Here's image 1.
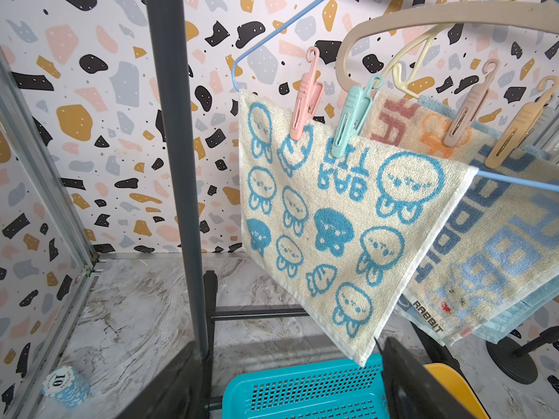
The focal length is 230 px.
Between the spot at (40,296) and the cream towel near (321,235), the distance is 0.603m.
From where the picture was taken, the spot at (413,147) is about 0.293m away.
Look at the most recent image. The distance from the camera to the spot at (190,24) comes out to 0.396m.
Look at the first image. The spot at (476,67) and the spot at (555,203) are 0.456m apart.
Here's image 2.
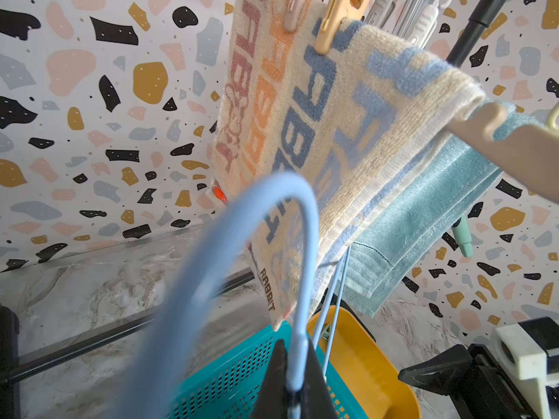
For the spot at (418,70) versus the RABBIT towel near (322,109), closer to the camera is the spot at (418,70).
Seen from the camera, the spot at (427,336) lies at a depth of 0.600m.
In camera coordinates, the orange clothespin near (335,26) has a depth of 0.162m.
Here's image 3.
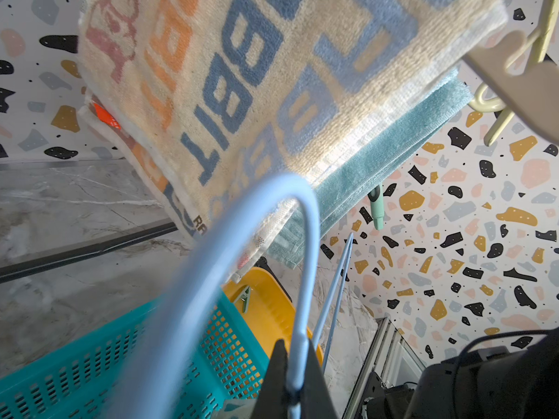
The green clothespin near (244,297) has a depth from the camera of 0.487m.
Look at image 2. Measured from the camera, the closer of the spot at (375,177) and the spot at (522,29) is the spot at (375,177).
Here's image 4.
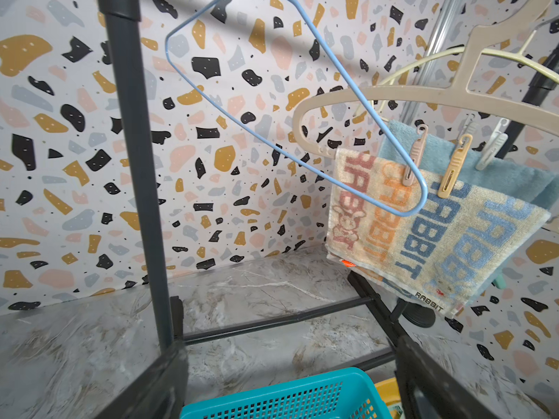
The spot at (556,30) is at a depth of 0.512m.
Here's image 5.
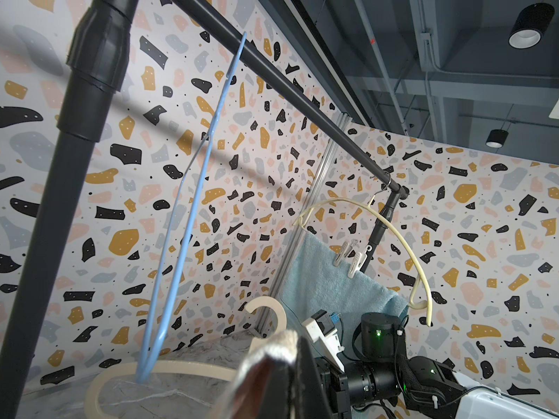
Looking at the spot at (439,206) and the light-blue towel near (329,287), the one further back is the spot at (439,206).
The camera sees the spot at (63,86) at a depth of 0.406m.
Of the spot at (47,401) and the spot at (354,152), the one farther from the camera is the spot at (47,401).
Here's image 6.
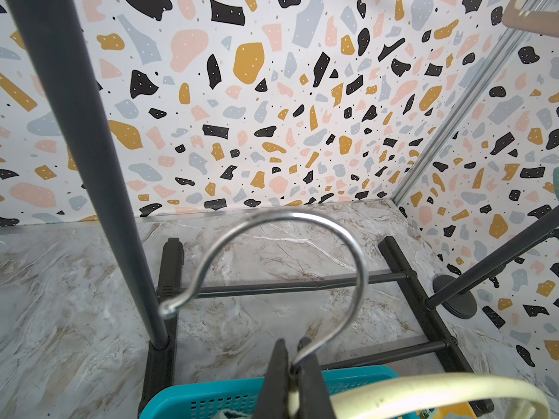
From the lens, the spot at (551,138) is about 0.526m away.
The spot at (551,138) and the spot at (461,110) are 0.209m apart.
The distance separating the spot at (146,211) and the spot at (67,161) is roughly 0.166m.
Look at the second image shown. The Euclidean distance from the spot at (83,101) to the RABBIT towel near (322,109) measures 0.379m.
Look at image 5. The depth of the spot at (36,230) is 0.197m.
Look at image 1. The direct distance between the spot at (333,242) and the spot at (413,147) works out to 0.155m.
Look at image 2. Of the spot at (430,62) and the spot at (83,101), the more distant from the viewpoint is the spot at (83,101).
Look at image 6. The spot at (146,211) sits 0.563m from the camera.
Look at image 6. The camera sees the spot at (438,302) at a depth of 0.502m.
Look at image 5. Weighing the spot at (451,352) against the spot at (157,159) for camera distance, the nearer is the spot at (157,159).
